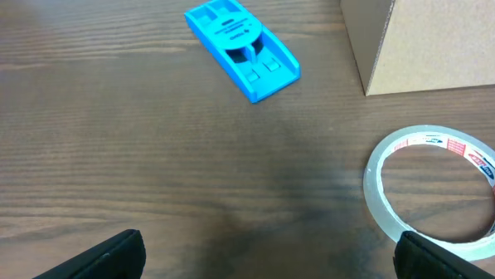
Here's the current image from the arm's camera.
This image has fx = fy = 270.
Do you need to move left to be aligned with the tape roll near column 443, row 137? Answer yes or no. no
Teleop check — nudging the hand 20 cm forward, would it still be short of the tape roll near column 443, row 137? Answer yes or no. no
